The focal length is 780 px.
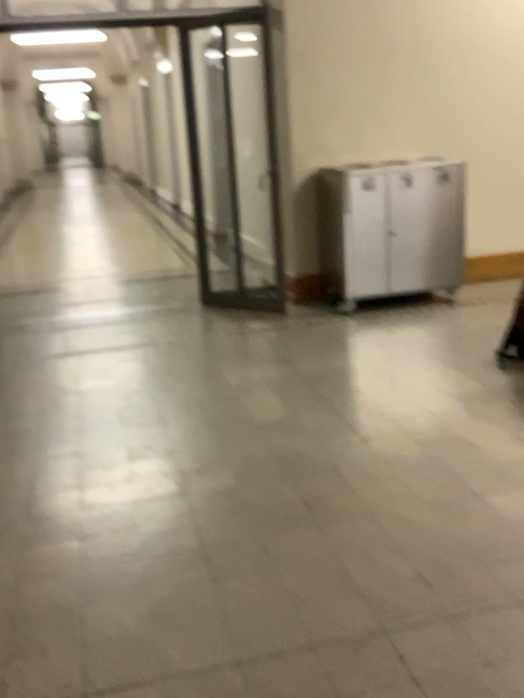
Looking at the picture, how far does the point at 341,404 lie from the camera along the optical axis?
384 centimetres

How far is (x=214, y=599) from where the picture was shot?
2.33 m

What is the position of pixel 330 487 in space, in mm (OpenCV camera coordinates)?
(259, 528, 2984)

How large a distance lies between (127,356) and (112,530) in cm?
219

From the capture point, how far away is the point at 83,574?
2.50 m

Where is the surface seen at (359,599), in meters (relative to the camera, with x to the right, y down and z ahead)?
(0.28, 0.73, 2.29)

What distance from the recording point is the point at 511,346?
4292 millimetres

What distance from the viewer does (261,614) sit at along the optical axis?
2253 millimetres

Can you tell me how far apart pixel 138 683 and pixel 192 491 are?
1.07 meters

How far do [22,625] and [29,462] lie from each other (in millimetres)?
1212

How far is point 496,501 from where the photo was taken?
279 cm

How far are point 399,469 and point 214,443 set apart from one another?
2.79 feet

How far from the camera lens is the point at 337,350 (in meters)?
4.69

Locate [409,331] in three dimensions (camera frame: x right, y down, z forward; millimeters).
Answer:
(928, -107, 4895)

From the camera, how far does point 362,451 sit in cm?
328

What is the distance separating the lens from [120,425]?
3758 mm
